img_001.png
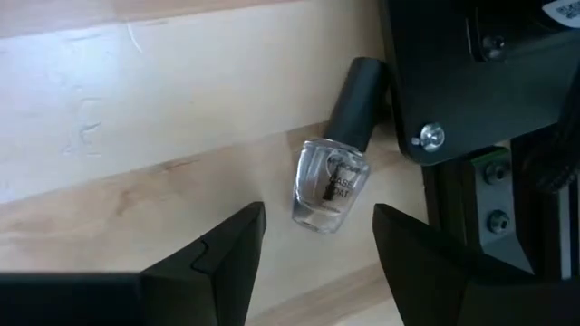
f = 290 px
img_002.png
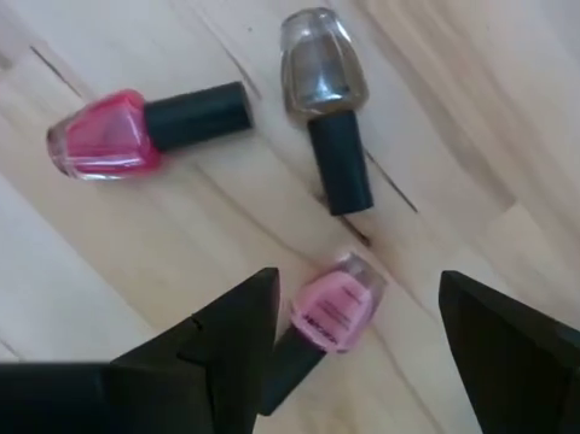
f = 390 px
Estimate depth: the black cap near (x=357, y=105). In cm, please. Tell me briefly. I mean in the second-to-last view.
Somewhere near 10.4 centimetres.
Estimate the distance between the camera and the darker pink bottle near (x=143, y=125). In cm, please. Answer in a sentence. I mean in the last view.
That's 12.9 centimetres.
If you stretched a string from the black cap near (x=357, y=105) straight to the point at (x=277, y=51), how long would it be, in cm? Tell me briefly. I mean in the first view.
About 3.4 centimetres.
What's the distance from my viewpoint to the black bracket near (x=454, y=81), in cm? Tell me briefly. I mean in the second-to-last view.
Looks like 10.2 centimetres.
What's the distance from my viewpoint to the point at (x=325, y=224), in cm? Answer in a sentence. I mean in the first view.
I'd estimate 10.9 centimetres.
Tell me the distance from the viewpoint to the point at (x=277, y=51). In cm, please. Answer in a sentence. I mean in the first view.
I'd say 10.3 centimetres.
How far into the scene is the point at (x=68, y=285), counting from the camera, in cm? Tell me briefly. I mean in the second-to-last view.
Roughly 3.5 centimetres from the viewpoint.
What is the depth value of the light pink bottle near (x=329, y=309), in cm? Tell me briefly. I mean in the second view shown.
Depth: 13.6 centimetres.
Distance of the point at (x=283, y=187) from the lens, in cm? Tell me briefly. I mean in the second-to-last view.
Somewhere near 11.0 centimetres.
